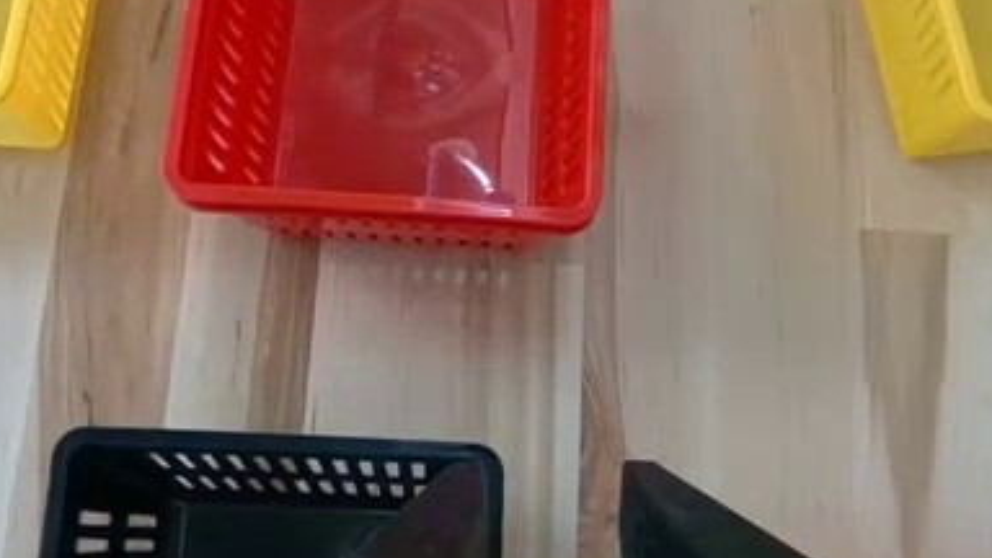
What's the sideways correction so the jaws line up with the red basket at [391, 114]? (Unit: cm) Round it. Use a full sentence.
I need to move sideways to line up with the red basket at [391, 114], and the move is 4 cm left.
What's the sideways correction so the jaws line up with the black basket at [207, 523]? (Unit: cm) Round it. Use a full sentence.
I need to move sideways to line up with the black basket at [207, 523], and the move is 10 cm left.
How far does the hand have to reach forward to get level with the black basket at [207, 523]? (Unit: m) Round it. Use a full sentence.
Moving straight along its axis, the tool tip reaches the level of the black basket at [207, 523] after 0.13 m.
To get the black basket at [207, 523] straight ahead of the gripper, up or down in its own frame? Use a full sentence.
To aim directly at the black basket at [207, 523], the end effector must shift, in its own frame, down.
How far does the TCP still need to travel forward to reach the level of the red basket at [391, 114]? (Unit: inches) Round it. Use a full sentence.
Only counting the approach direction, the red basket at [391, 114] is forward of the fingertip plane by 8 in.
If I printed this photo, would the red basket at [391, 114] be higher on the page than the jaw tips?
Yes.
